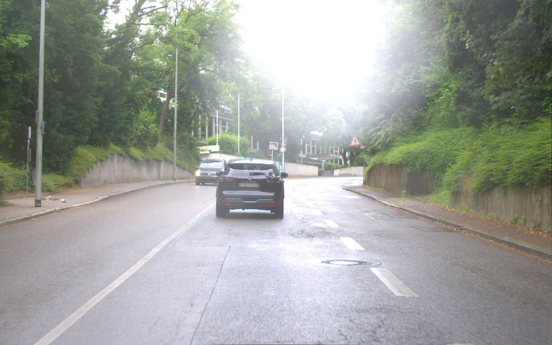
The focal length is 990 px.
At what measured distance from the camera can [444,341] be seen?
28.7ft

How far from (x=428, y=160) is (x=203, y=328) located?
33.9m

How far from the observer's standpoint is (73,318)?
9737 mm

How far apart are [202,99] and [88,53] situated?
37.0 meters

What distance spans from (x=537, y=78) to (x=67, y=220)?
39.7 feet

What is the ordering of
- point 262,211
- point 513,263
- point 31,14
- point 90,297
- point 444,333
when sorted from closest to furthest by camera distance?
1. point 444,333
2. point 90,297
3. point 513,263
4. point 262,211
5. point 31,14

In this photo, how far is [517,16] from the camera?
2470 centimetres

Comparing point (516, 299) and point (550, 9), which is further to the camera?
point (550, 9)

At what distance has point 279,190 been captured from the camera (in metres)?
25.4

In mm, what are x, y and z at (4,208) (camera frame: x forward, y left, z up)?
(28866, 7897, -1136)

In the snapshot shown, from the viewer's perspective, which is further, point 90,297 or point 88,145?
point 88,145

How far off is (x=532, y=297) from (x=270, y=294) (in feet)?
10.2

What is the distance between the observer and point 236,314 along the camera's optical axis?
1005 centimetres

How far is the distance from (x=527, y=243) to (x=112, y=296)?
33.4ft

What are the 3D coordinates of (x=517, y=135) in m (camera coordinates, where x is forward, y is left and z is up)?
(24.59, -6.07, 0.83)

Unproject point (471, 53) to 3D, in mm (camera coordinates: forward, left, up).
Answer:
(29962, -5992, 3505)

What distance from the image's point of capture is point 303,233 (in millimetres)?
21846

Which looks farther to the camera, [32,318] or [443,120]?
[443,120]

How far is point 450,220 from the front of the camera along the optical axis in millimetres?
26750

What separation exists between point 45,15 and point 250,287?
2807cm

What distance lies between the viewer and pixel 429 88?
47.9 m

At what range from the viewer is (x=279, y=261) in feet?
50.8

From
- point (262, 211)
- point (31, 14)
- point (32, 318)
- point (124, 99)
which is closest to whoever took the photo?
point (32, 318)
